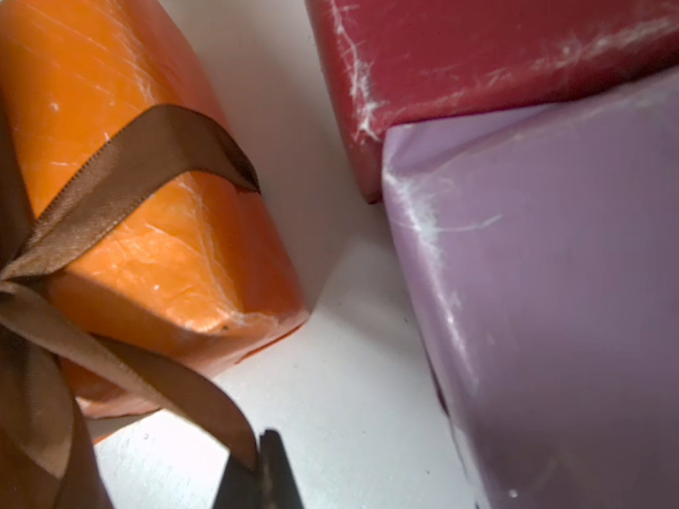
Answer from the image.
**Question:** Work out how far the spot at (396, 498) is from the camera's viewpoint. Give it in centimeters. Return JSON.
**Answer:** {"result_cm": 17.0}

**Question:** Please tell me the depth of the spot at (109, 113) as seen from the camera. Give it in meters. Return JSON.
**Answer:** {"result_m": 0.112}

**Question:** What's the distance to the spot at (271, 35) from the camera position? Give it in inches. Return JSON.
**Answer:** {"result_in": 7.3}

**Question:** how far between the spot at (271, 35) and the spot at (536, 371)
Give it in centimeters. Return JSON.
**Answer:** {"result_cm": 16.3}

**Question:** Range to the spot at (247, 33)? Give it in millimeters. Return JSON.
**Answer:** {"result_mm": 187}

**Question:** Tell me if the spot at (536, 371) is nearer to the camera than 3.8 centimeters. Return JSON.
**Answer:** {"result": false}

